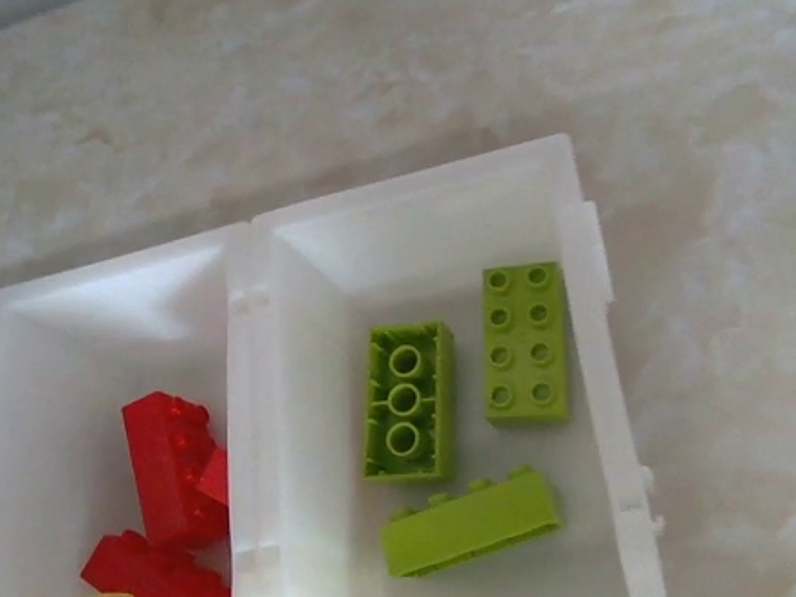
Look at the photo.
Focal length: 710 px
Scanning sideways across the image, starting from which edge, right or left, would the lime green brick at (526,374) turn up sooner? right
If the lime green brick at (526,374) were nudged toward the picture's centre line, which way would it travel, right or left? left
